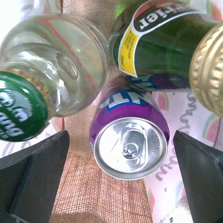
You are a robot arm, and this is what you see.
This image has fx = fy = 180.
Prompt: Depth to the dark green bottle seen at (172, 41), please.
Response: It's 2.8 inches away.

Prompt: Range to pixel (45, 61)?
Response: Its depth is about 3.3 inches.

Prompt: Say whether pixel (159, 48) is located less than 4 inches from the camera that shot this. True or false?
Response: True.

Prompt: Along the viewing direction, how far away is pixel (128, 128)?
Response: About 5.0 inches from the camera.

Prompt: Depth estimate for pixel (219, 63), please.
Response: About 1.6 inches.

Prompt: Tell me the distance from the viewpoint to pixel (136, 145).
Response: About 5.1 inches.

